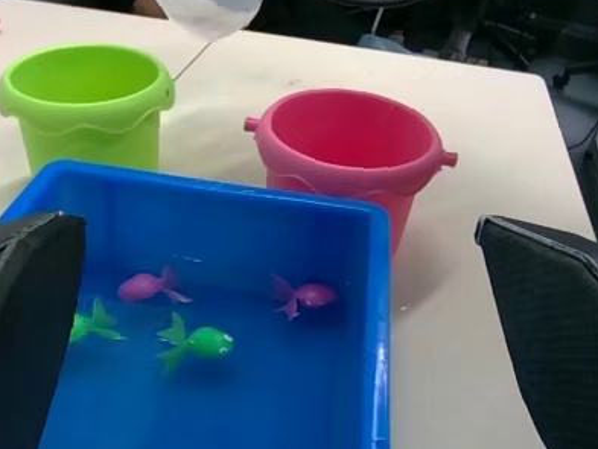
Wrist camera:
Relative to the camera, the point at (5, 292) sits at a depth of 6.5cm.
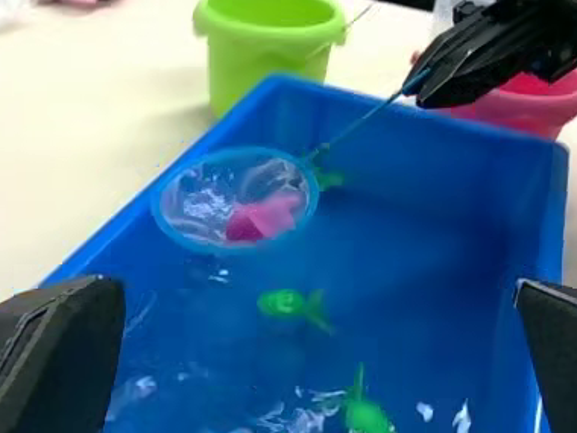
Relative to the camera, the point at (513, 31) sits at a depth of 27.9cm.
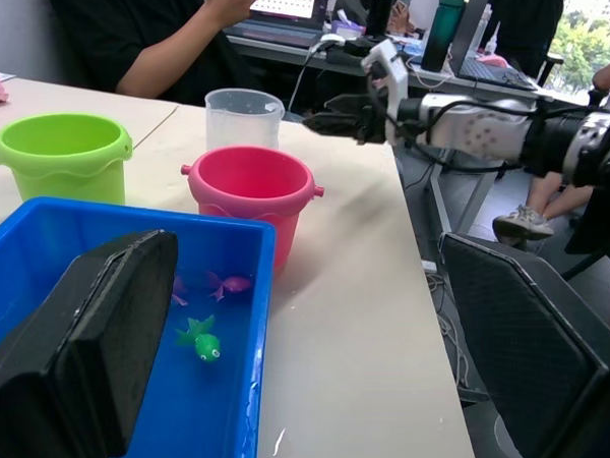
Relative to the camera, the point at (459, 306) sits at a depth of 9.5cm.
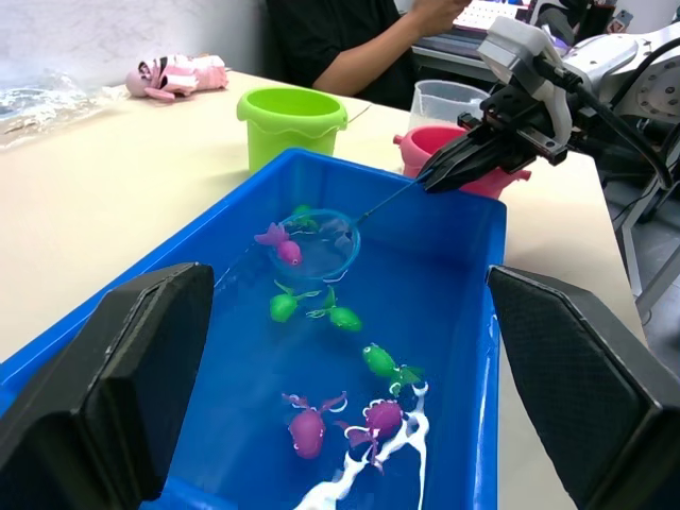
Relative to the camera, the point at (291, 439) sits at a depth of 22.5cm.
